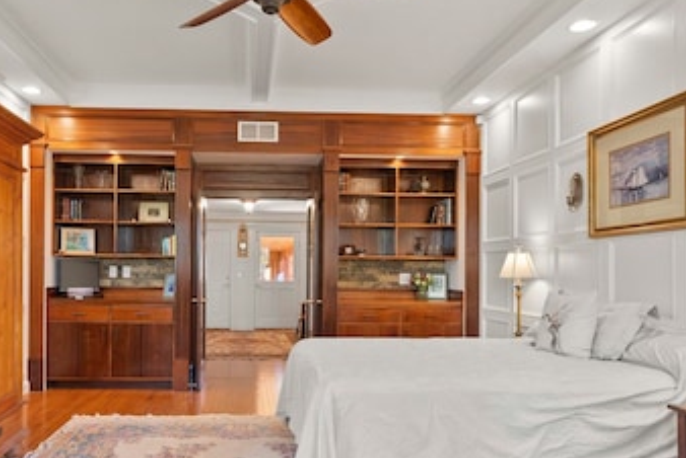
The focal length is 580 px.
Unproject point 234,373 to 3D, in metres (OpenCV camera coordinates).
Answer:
(-1.27, 1.69, 6.43)

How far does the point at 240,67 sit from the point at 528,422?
3.80 m

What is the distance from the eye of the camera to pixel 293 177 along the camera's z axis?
22.1 feet

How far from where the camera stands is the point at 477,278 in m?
6.08

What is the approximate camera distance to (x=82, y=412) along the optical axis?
4290mm

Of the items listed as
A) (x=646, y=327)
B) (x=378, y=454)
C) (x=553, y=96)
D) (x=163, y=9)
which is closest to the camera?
(x=378, y=454)

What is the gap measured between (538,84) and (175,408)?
156 inches

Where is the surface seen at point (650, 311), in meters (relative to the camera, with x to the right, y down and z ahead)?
(1.66, 0.48, 3.40)

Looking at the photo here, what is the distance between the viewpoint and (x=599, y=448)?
256cm

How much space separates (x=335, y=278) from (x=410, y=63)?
6.80 ft

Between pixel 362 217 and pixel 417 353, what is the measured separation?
3.46m

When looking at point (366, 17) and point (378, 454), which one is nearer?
point (378, 454)

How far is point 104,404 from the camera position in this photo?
4.62 meters

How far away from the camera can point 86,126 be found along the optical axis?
5.59 m

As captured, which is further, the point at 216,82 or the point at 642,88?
the point at 216,82

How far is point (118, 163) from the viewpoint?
19.0 ft

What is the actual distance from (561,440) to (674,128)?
1.89 metres

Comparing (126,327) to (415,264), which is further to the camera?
(415,264)

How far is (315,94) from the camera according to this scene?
5885 millimetres

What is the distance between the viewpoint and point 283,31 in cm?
430

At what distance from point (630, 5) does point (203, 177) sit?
4.24 meters

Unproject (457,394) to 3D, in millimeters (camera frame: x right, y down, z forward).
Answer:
(471, 706, 2453)

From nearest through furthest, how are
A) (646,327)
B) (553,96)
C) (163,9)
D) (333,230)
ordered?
(646,327)
(163,9)
(553,96)
(333,230)
